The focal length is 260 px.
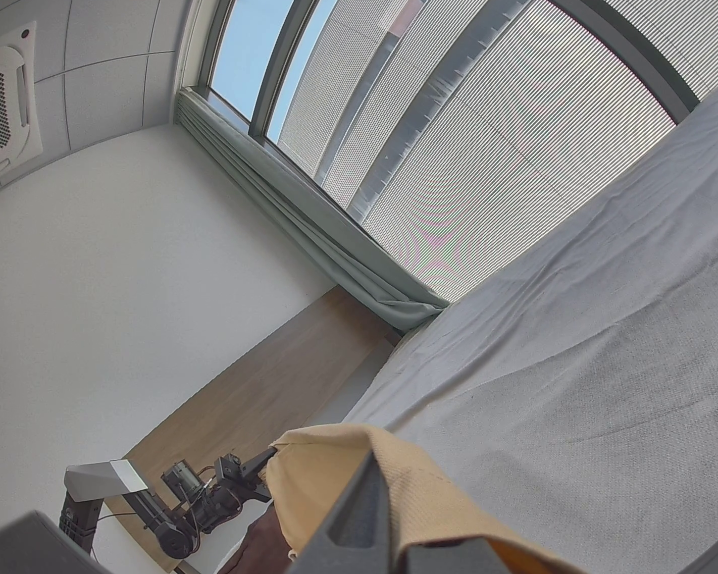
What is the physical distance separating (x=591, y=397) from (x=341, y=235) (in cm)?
122.9

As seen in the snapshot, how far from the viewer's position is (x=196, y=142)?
5.685 feet

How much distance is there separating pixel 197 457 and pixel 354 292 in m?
1.000

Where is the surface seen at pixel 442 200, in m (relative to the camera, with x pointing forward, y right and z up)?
(1.097, 0.359, 0.389)

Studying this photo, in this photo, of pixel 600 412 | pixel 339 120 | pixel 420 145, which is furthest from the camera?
pixel 339 120

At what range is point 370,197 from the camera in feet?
4.274

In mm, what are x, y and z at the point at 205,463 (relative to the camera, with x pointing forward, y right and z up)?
(751, -568, -608)

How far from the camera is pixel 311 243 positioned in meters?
1.409

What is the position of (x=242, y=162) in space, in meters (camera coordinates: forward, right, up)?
(1.479, -0.721, 0.755)

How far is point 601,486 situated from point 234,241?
5.250 ft

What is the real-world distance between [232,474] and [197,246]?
49.18 inches

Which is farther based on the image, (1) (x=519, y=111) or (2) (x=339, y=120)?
(2) (x=339, y=120)

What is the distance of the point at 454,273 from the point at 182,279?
1.302 meters

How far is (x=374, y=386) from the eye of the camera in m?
1.004

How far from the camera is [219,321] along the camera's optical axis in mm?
1129

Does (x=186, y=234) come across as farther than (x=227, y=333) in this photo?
Yes

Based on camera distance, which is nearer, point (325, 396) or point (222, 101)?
point (325, 396)

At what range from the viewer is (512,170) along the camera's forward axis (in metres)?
0.875

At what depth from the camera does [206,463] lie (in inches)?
29.65

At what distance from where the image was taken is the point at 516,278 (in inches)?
27.04

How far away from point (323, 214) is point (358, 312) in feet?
1.796

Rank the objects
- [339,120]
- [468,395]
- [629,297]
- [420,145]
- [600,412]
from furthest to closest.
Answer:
[339,120], [420,145], [468,395], [629,297], [600,412]

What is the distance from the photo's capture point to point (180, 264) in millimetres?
1188
